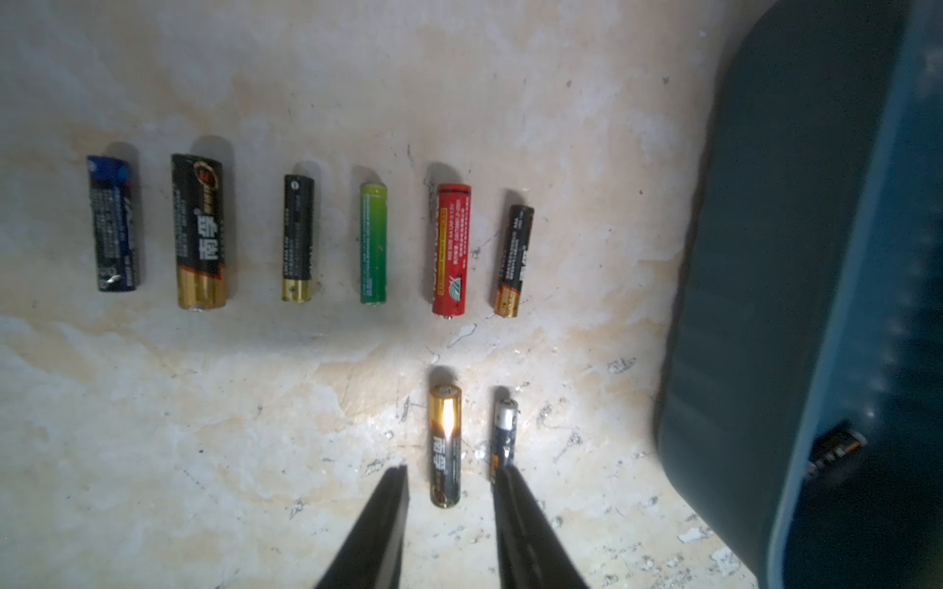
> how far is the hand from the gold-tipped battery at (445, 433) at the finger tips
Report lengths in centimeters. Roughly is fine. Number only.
4
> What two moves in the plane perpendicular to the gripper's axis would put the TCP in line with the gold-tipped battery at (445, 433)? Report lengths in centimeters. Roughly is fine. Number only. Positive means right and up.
[-1, -2]
